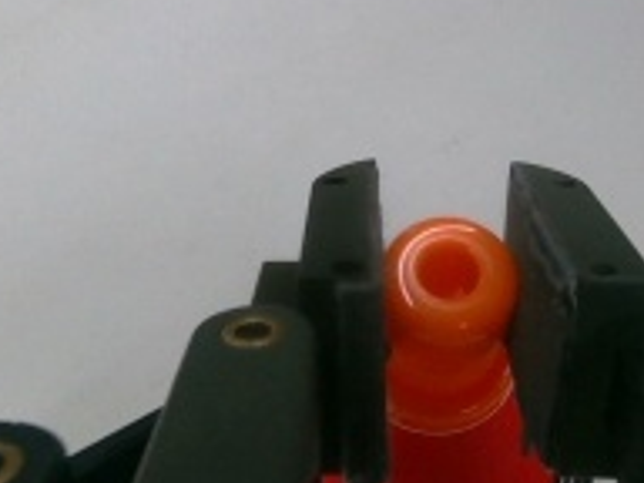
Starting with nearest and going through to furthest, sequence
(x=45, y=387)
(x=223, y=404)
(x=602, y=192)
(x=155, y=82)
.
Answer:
(x=223, y=404) → (x=45, y=387) → (x=602, y=192) → (x=155, y=82)

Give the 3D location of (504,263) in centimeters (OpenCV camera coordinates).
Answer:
(2.5, 0.3, 9.7)

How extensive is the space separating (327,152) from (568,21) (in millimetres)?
92

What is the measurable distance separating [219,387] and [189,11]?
190mm

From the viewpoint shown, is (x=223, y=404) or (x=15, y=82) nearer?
(x=223, y=404)

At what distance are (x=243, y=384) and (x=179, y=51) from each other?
175mm

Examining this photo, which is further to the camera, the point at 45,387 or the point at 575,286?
the point at 45,387

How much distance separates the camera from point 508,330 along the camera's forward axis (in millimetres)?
98

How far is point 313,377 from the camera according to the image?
0.07 meters

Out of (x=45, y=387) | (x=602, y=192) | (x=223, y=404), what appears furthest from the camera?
(x=602, y=192)

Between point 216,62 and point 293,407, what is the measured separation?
0.17m

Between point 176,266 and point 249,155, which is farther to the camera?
point 249,155

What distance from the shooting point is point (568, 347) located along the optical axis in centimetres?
7.6

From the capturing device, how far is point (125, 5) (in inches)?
9.32

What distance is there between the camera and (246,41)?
8.85 inches

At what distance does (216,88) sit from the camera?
213 mm

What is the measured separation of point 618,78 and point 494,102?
0.04m

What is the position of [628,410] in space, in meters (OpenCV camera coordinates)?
(0.033, 0.018, 0.075)

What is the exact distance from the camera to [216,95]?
0.694 ft

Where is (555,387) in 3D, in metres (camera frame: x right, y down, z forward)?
(0.026, 0.016, 0.078)

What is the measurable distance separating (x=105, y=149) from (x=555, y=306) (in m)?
0.15

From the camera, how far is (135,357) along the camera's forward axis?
0.16 m

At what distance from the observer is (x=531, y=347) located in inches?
3.45
